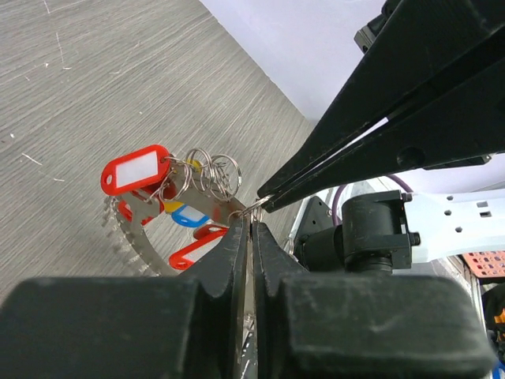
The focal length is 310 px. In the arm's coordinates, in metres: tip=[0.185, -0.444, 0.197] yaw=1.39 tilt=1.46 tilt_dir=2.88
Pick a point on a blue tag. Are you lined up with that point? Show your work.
Blue tag: pixel (186, 216)
Where the gripper would land if lowered vertically: (247, 226)
Error right in the picture ≈ -0.014 m
Error up in the picture ≈ 0.017 m
Picture right, in the arm's axes = (cos(yaw), sin(yaw)) = (cos(1.39), sin(1.39)) = (0.180, 0.984)
Picture up, in the arm's axes = (-sin(yaw), cos(yaw)) = (-0.984, 0.180)
Move = error right × picture right + error up × picture up = -0.014 × (0.180, 0.984) + 0.017 × (-0.984, 0.180) = (-0.019, -0.011) m
Target = tip + move = (0.185, -0.444) + (-0.019, -0.011) = (0.166, -0.455) m
Distance to move = √((-0.019)² + (-0.011)²) = 0.022 m
Lined up (within 0.02 m)? 0.022 ≥ 0.02, so no
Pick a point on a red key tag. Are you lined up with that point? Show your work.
Red key tag: pixel (144, 167)
Where the gripper would land if lowered vertically: (247, 226)
Error right in the picture ≈ -0.046 m
Error up in the picture ≈ 0.032 m
Picture right, in the arm's axes = (cos(yaw), sin(yaw)) = (cos(1.39), sin(1.39)) = (0.180, 0.984)
Picture up, in the arm's axes = (-sin(yaw), cos(yaw)) = (-0.984, 0.180)
Move = error right × picture right + error up × picture up = -0.046 × (0.180, 0.984) + 0.032 × (-0.984, 0.180) = (-0.040, -0.040) m
Target = tip + move = (0.185, -0.444) + (-0.040, -0.040) = (0.145, -0.484) m
Distance to move = √((-0.040)² + (-0.040)²) = 0.057 m
Lined up (within 0.02 m)? 0.057 ≥ 0.02, so no
